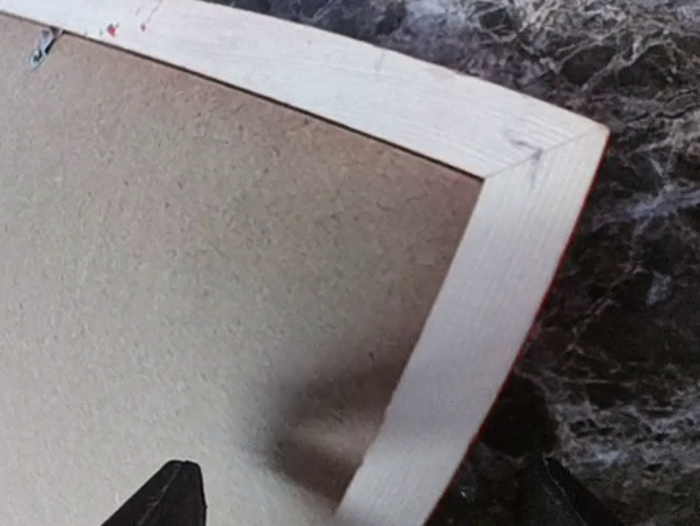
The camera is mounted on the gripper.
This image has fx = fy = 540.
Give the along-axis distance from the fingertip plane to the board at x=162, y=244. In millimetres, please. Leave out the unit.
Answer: 49
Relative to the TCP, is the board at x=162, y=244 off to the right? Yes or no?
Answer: no
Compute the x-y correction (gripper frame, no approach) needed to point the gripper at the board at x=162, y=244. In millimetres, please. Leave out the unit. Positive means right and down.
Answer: (-49, -27)
